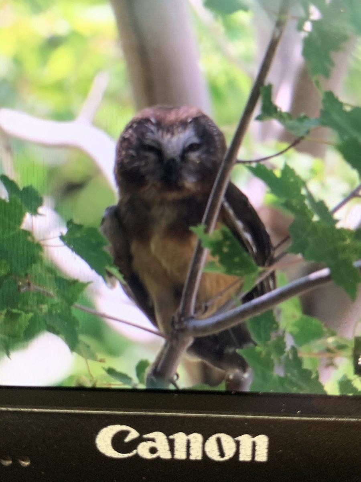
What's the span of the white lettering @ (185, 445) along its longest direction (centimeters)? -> 1.3
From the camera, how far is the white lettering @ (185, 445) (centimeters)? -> 5.4
